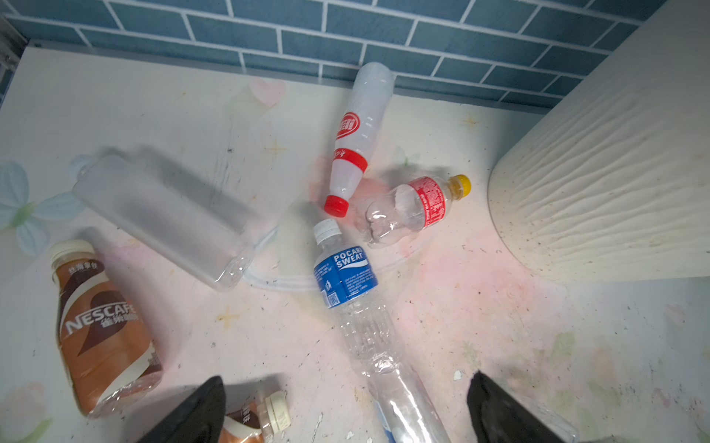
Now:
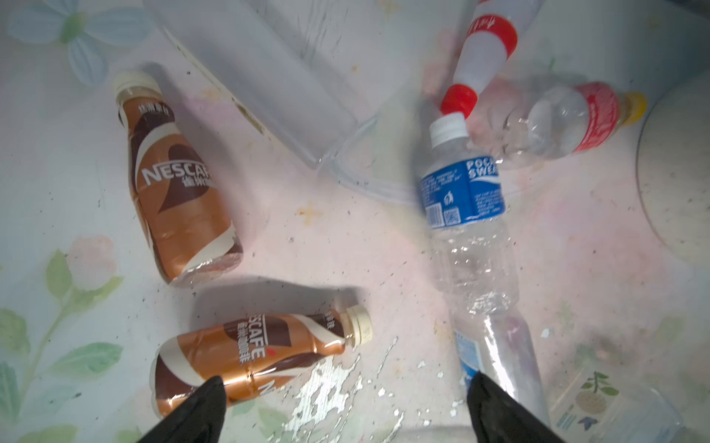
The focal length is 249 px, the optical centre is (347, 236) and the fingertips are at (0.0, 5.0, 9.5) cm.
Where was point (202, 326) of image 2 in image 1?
out of view
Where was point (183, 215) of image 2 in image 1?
[101, 351]
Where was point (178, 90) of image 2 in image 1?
[109, 243]
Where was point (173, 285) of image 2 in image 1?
[94, 417]
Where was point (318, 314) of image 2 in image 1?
[239, 410]
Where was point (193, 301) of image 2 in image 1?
[122, 426]
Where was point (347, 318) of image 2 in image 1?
[264, 407]
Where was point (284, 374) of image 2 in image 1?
out of view
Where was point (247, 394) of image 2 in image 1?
out of view
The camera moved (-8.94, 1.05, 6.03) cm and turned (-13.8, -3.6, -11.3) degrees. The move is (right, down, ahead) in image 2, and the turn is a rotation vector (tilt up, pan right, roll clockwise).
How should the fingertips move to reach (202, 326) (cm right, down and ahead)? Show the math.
Same point in image 1: out of view, so can't triangulate
Depth ≈ 22.7 cm
Right of the camera ≈ -13.2 cm
Down from the camera ≈ 7.6 cm
From the fingertips = (right, down, depth) − fingertips = (-13.2, 7.6, 22.7) − (0.0, 5.0, 9.5) = (-13.2, 2.6, 13.2) cm
Between the fingers? no
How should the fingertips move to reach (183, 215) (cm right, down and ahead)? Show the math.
Same point in image 1: (101, 351)
Lens distortion: small
With the camera's turn undone = (101, 351) rotated by (13.8, 3.6, 11.3) degrees = (132, 238)
Disparity in x = 132 − 183 = -51 px
Pixels from centre = 132 − 347 = -215 px
Depth = (focal length × move right − pixels from centre × move ahead) ÷ disparity = (249 × (-8.94) − (-215) × 6.03) ÷ (-51) = (-2226.06 − (-1296.45)) ÷ (-51) = -929.61 ÷ (-51) = 18.2 cm
Right of the camera = (x − centre x) × depth ÷ focal length = (183 − 347) × 18.2 ÷ 249 = -12.0 cm
Down from the camera = (y − centre y) × depth ÷ focal length = (215 − 236) × 18.2 ÷ 249 = -1.5 cm
From the fingertips = (right, down, depth) − fingertips = (-12.0, -1.5, 18.2) − (0.0, 5.0, 9.5) = (-12.0, -6.5, 8.7) cm
Between the fingers? no
